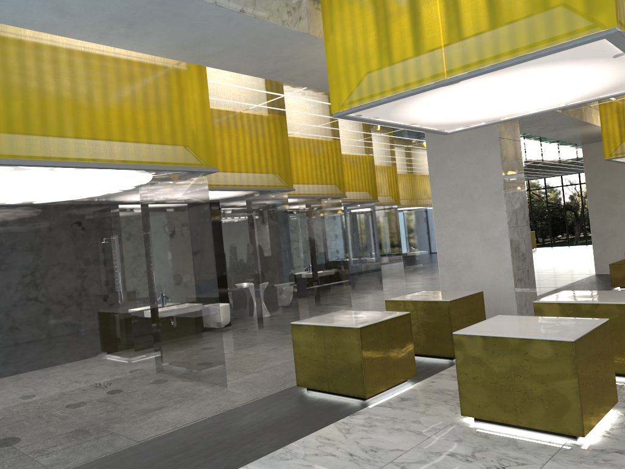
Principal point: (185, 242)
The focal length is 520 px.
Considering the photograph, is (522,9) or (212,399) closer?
(522,9)

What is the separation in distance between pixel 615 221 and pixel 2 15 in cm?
2448

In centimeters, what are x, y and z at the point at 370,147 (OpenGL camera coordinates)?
(731, 376, -2064)

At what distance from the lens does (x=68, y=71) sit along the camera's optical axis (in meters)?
7.62

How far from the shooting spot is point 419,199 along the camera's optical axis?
1249 inches

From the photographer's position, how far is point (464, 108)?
739 cm

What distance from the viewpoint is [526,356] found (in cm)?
600

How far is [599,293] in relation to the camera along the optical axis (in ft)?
28.7

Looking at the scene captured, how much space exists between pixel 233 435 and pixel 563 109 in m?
14.3

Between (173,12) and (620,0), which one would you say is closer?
(620,0)

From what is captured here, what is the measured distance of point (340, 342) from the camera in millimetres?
7919

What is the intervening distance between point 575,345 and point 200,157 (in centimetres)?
589

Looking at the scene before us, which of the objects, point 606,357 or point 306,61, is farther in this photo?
point 306,61

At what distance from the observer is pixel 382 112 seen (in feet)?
23.6

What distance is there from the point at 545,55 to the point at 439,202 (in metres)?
7.85

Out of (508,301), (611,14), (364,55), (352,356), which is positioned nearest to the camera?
(611,14)

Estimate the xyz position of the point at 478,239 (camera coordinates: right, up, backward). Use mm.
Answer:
(6739, 77, -11985)

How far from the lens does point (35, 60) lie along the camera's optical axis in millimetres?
7306

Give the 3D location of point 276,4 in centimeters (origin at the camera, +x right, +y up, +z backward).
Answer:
(121, 315, -690)

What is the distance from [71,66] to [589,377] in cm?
767

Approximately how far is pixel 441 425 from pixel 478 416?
0.44m

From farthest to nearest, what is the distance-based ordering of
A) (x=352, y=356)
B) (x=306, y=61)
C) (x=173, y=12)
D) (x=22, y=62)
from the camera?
(x=306, y=61)
(x=352, y=356)
(x=22, y=62)
(x=173, y=12)

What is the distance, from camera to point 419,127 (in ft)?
27.7
